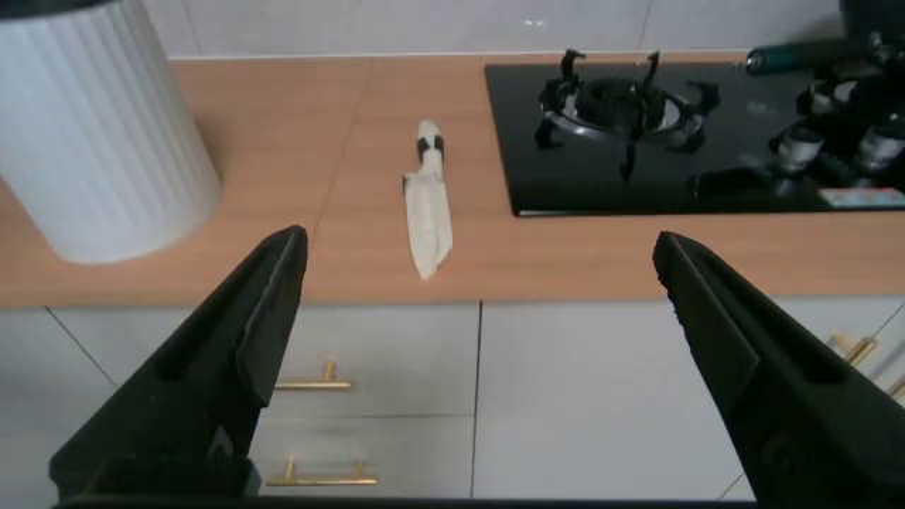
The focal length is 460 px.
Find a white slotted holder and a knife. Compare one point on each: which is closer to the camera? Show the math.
White slotted holder: at (98, 135), depth ≈ 34.9 cm
Knife: at (429, 212), depth ≈ 45.4 cm
Depths: 34.9 < 45.4
Answer: white slotted holder
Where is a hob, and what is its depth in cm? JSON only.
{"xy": [665, 142], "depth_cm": 58.6}
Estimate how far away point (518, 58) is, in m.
0.836
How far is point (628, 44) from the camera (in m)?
0.851
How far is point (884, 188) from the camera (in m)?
0.495
